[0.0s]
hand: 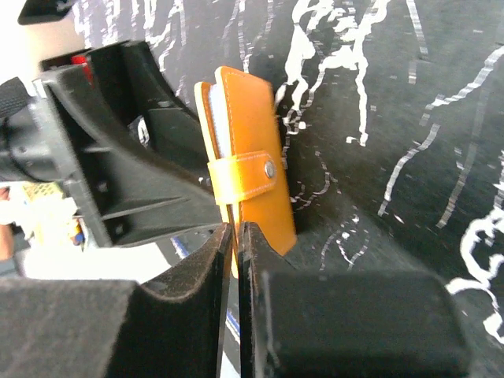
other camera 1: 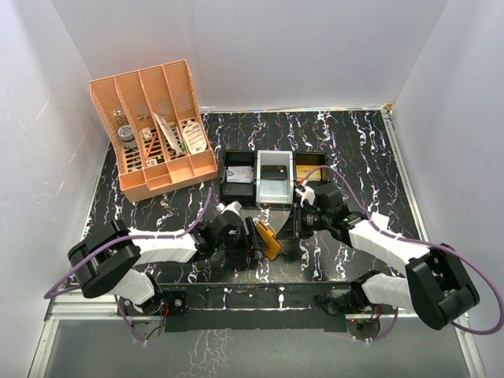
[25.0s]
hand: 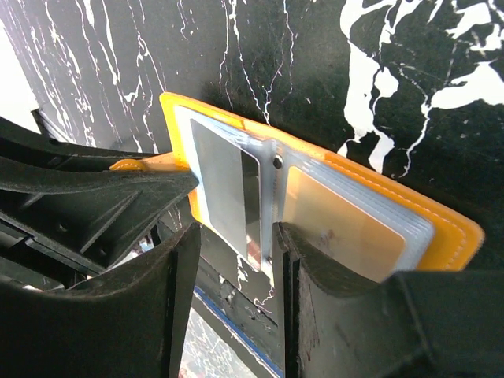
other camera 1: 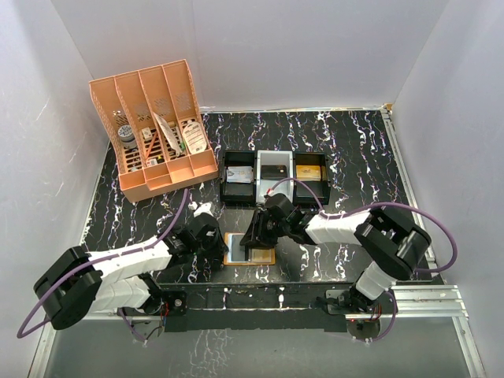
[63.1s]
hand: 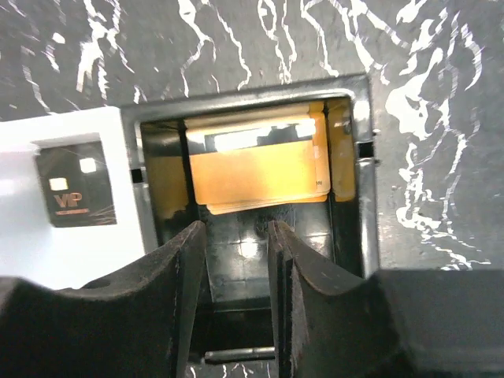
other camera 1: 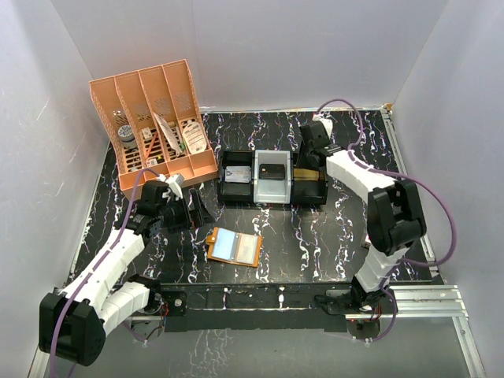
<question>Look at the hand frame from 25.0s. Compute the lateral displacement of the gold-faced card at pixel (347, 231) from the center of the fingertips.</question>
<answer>right: 4.3 cm</answer>
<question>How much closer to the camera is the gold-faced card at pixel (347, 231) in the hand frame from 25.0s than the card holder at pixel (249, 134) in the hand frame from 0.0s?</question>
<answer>5.0 cm</answer>
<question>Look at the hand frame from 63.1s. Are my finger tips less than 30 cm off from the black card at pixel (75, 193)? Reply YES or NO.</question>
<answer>YES</answer>
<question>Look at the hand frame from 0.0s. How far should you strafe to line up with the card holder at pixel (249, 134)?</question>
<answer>right: 0.7 cm</answer>
